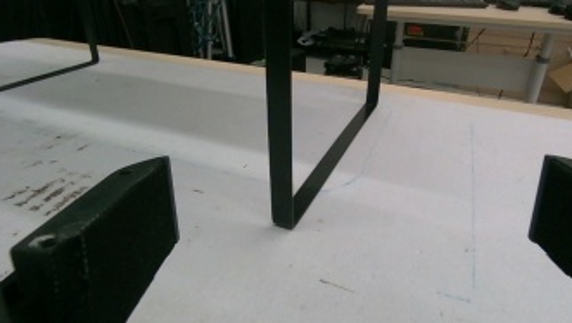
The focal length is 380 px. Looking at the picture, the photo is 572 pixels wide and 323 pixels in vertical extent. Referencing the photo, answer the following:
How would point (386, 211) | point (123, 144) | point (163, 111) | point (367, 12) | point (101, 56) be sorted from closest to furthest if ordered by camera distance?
point (386, 211) → point (123, 144) → point (163, 111) → point (101, 56) → point (367, 12)

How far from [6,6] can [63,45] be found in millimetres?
1488

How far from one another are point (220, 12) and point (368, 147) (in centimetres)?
232.9

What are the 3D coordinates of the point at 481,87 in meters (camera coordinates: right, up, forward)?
(0.851, 0.324, 1.554)

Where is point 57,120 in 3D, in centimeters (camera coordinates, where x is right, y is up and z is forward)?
(-19.5, 3.6, 33.8)

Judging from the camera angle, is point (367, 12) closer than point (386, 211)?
No

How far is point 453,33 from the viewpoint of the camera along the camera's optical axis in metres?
2.150

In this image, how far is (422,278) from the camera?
0.172 meters

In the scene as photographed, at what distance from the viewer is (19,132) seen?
316 millimetres

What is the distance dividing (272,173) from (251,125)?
0.139 m

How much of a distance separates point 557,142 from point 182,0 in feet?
6.775

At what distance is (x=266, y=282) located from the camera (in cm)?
17.5

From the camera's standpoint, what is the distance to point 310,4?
3.187 metres

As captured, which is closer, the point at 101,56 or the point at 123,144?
the point at 123,144

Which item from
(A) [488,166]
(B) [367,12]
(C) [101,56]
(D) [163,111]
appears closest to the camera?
(A) [488,166]

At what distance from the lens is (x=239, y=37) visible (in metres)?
2.440

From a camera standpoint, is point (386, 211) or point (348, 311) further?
point (386, 211)

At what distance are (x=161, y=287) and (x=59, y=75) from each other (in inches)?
14.76

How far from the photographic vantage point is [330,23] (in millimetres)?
3170

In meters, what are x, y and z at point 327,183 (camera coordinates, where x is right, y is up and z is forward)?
(0.027, -0.014, 0.242)

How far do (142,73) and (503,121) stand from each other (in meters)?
0.391

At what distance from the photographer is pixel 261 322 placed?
157 mm

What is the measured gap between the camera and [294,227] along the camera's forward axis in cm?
20.6
